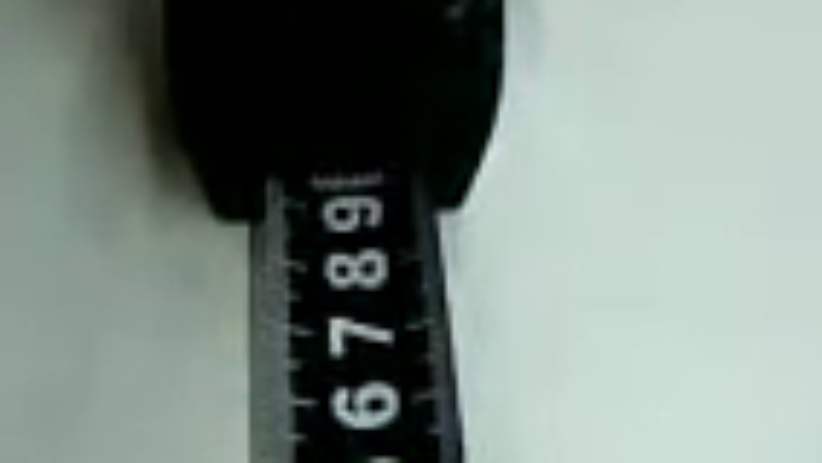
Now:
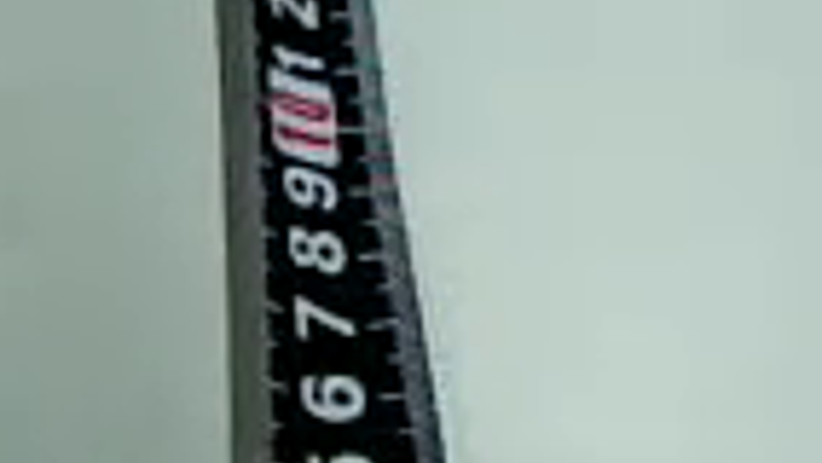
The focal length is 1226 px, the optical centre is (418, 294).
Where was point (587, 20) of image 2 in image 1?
out of view
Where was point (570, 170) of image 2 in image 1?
out of view
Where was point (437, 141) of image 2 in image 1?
out of view
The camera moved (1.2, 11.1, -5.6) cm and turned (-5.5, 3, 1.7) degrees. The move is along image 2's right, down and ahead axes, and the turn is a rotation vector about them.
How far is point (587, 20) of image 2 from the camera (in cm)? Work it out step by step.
In image 1: out of view, so can't triangulate
Depth: about 17.8 cm
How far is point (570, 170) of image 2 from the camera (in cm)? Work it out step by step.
In image 1: out of view, so can't triangulate
Depth: about 16.6 cm
